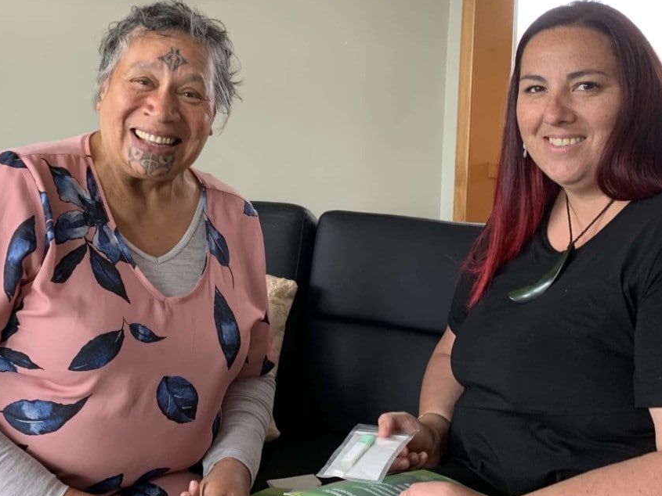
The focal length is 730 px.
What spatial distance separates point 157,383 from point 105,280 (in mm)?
179

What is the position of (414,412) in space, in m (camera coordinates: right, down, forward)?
(0.21, 0.40, 1.78)

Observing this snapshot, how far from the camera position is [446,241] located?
179 centimetres

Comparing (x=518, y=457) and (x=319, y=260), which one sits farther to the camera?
(x=319, y=260)

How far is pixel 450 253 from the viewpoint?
1.79 m

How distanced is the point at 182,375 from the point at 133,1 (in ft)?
4.67

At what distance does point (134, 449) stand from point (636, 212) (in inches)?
32.1

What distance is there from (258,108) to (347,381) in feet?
3.02

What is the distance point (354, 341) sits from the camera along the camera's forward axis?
1889 mm

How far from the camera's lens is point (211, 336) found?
1.20 m

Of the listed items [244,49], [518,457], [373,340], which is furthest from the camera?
[244,49]

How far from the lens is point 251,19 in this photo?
2.25 metres

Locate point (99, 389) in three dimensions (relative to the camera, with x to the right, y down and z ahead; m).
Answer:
(-0.34, 0.21, 1.07)

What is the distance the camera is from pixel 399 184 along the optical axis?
7.94 feet

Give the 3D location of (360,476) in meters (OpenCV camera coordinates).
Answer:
(0.04, 0.32, 1.02)

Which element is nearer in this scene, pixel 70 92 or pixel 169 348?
pixel 169 348

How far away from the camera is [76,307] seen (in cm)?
107

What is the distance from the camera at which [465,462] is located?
117cm

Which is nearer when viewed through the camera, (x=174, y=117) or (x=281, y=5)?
(x=174, y=117)

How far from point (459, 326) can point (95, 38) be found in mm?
1446

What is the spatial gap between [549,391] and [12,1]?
1856 millimetres

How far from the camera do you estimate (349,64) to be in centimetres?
234

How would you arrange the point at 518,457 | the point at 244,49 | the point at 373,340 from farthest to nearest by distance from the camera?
the point at 244,49 > the point at 373,340 > the point at 518,457
